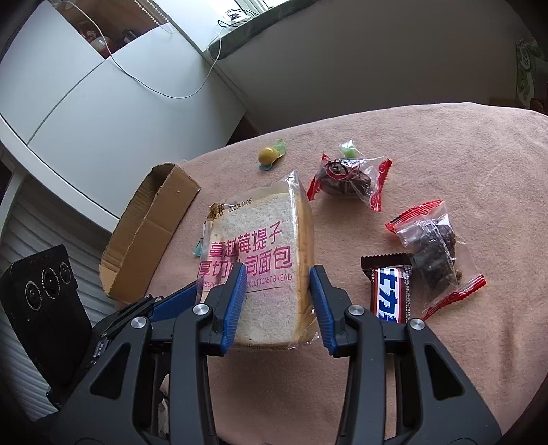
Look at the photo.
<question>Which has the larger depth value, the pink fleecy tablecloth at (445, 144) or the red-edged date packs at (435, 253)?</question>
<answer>The pink fleecy tablecloth is the more distant one.</answer>
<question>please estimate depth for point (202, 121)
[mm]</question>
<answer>I'd estimate 625mm.</answer>
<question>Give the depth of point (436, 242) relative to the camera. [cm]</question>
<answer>Close to 10.9cm.</answer>
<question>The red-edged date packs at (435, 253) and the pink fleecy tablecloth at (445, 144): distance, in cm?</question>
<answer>Roughly 13.2cm in a straight line.</answer>
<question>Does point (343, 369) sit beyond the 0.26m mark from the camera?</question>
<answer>Nope</answer>
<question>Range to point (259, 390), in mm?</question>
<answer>Approximately 135mm.</answer>
